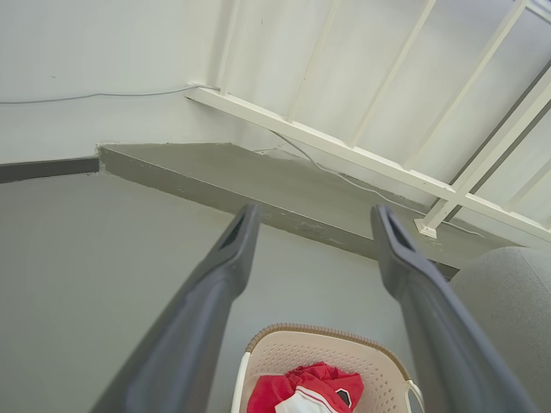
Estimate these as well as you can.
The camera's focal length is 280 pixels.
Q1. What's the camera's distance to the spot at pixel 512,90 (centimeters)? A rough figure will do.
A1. ~80cm

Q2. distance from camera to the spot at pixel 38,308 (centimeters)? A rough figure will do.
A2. ~48cm

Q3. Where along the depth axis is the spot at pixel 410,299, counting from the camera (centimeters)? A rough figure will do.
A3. ~7cm

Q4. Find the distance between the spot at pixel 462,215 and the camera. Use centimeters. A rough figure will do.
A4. ~105cm

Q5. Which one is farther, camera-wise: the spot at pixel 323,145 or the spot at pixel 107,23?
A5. the spot at pixel 323,145

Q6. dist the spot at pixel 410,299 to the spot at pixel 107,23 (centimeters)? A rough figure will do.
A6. ~69cm

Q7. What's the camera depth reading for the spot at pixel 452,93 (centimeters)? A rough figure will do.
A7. ~83cm

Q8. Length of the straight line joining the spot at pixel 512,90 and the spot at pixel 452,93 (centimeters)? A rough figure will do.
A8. ~19cm

